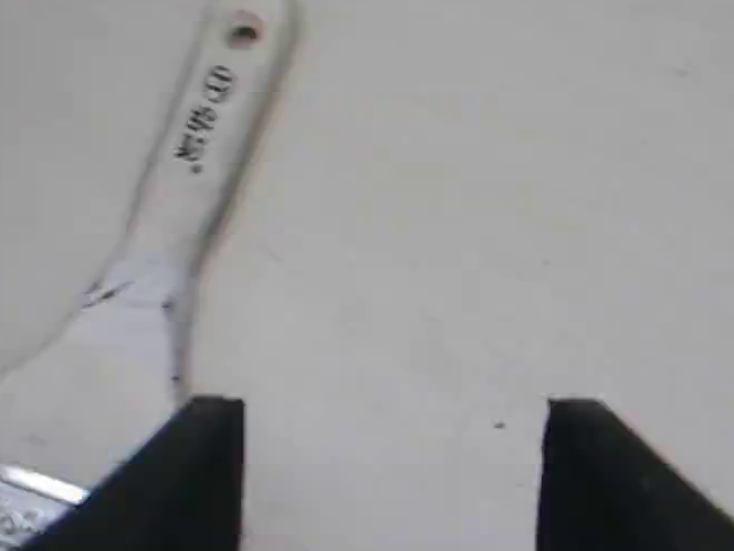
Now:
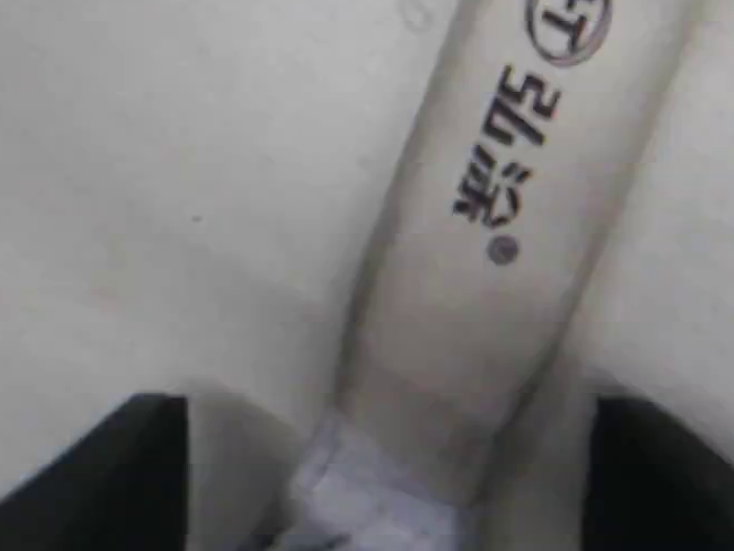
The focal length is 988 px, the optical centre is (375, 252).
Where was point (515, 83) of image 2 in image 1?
[210, 114]
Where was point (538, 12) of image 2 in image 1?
[219, 91]
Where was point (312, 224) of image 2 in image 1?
[134, 186]
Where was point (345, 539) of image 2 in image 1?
[140, 289]
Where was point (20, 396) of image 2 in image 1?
out of view
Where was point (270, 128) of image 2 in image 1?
[119, 151]
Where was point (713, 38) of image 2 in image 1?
[292, 113]
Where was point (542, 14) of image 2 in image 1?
[220, 92]
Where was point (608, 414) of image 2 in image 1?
on the gripper
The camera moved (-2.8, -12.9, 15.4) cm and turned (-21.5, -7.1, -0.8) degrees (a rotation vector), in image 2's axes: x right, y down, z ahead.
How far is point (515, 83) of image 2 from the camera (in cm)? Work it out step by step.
Same point in image 1: (210, 114)
Lens distortion: small
Without the rotation = (210, 114) rotated by (21.5, 7.1, 0.8) degrees = (327, -303)
Shift in y = -303 - 83 = -386 px
Pixels from centre = -303 - 252 = -555 px
Depth = (focal length * move down - pixels from centre * move ahead) / shift = (988 * (-12.9) - (-555) * 15.4) / (-386) = (-12745.2 - (-8547)) / (-386) = -4198.2 / (-386) = 10.9 cm
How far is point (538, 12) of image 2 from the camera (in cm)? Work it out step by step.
Same point in image 1: (219, 91)
Lens distortion: small
Without the rotation = (219, 91) rotated by (21.5, 7.1, 0.8) degrees = (336, -333)
Shift in y = -333 - 12 = -345 px
Pixels from centre = -333 - 252 = -585 px
Depth = (focal length * move down - pixels from centre * move ahead) / shift = (988 * (-12.9) - (-585) * 15.4) / (-345) = (-12745.2 - (-9009)) / (-345) = -3736.2 / (-345) = 10.8 cm
